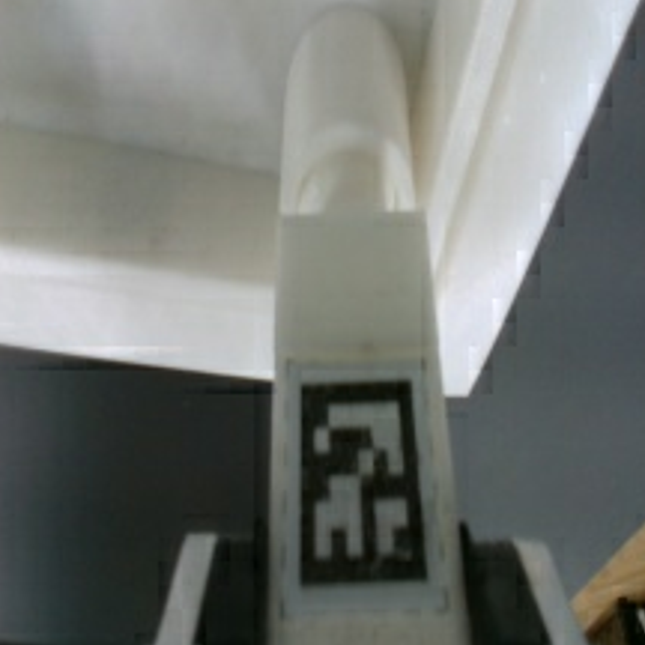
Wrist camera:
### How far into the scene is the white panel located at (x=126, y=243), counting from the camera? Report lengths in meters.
0.129 meters

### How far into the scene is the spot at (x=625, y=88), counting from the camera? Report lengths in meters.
0.133 meters

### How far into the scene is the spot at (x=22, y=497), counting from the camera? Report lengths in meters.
0.255 meters

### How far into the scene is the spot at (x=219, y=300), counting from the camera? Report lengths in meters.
0.133 meters

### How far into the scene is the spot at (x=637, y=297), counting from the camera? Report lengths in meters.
0.176 meters

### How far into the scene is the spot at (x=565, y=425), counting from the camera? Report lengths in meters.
0.219 meters

